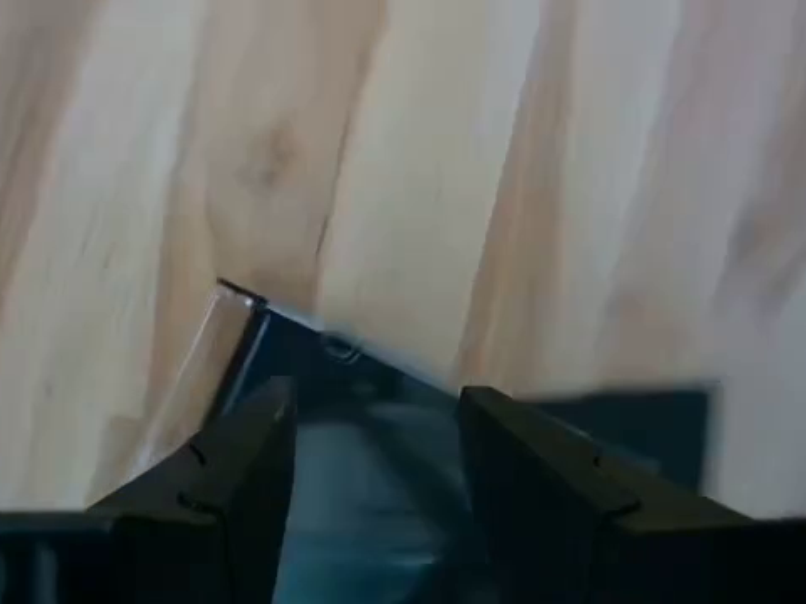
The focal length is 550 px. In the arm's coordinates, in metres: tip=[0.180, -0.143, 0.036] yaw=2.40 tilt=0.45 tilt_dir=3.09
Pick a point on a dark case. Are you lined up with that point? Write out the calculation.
Dark case: pixel (358, 418)
Where the gripper would land: (306, 364)
Gap right in the image ≈ 0.016 m
Gap up in the image ≈ -0.018 m
Image right, in the arm's axes = (cos(yaw), sin(yaw)) = (cos(2.40), sin(2.40)) = (-0.737, 0.675)
Image up, in the arm's axes = (-sin(yaw), cos(yaw)) = (-0.675, -0.737)
Move = gap right · image right + gap up · image up = 0.016 · (-0.737, 0.675) + (-0.018) · (-0.675, -0.737) = (0.000, 0.024) m
Target = tip + move = (0.180, -0.143) + (0.000, 0.024) = (0.180, -0.119) m
Distance to move = √(0.000² + 0.024²) = 0.024 m
Lined up (within 0.02 m)? 0.024 ≥ 0.02, so no
